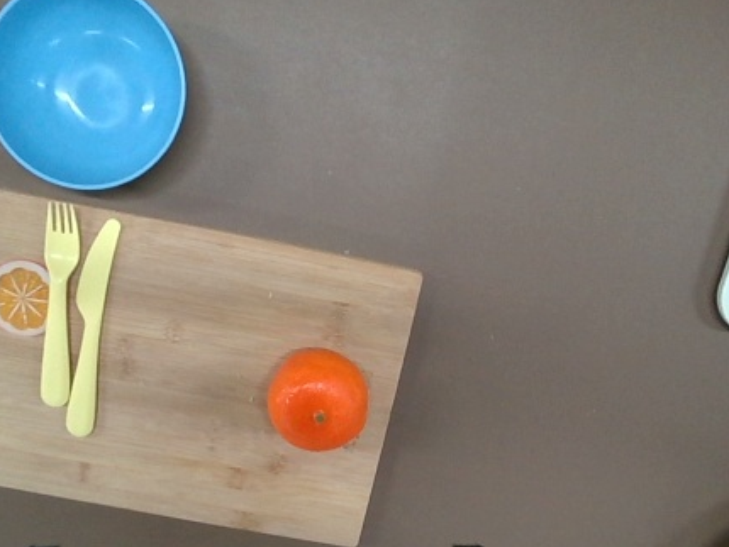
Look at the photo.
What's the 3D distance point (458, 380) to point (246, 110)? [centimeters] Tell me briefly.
The Euclidean distance from point (458, 380) to point (246, 110) measures 26.9 cm.
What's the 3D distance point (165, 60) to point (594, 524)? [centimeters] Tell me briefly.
The Euclidean distance from point (165, 60) to point (594, 524) measures 50.8 cm.
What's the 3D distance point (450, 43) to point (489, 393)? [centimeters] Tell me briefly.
The Euclidean distance from point (450, 43) to point (489, 393) measures 27.3 cm.
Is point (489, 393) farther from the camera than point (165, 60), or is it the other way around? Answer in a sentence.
Of point (489, 393) and point (165, 60), the one farther from the camera is point (489, 393).
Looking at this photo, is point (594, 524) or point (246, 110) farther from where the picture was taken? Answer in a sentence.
In terms of distance to the camera, between point (594, 524) and point (246, 110) the larger belongs to point (594, 524).
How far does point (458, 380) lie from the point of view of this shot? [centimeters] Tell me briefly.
In camera coordinates, point (458, 380) has a depth of 53.8 cm.
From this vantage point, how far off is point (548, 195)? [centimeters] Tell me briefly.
Point (548, 195) lies at roughly 52.4 cm from the camera.
